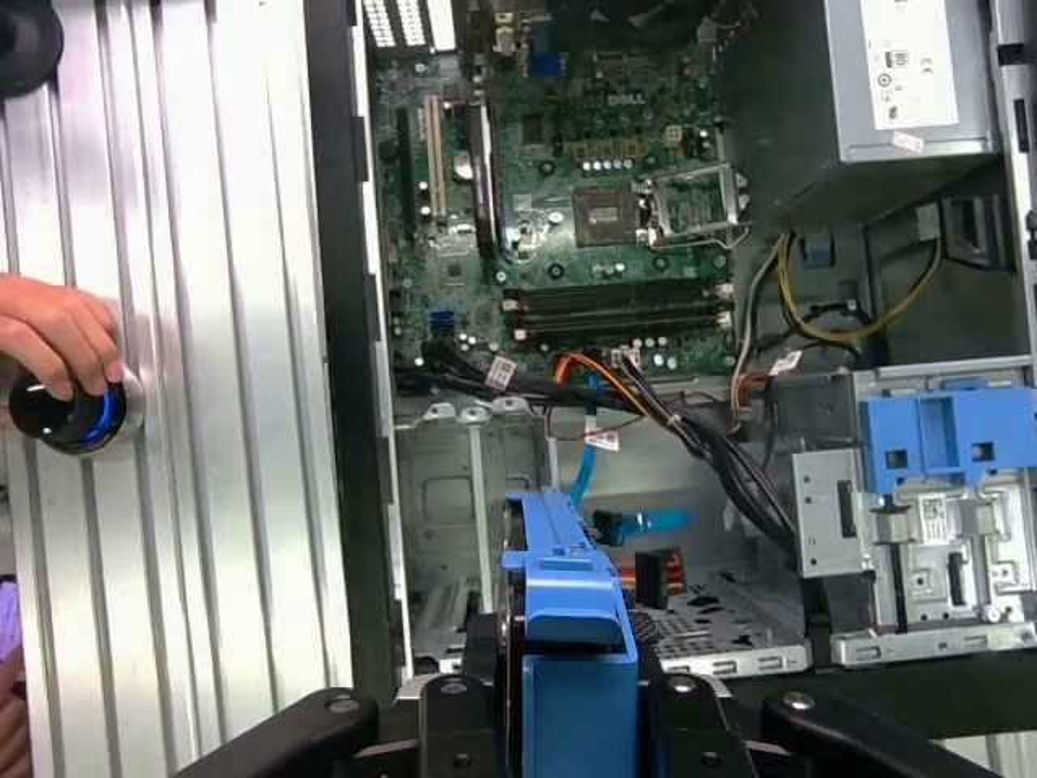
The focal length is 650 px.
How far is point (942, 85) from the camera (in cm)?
32.0
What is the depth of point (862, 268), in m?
0.47
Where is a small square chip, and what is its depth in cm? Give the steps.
Position in the image: (606, 209)
Edges: (576, 216), (635, 216)
Span in pixels = 635 − 576 = 59 px
Physical span ≈ 4.2 cm
Distance = focal length × physical span ÷ span in pixels = 650 × 4.2 ÷ 59 = 46.3 cm
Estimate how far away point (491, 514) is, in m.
0.46
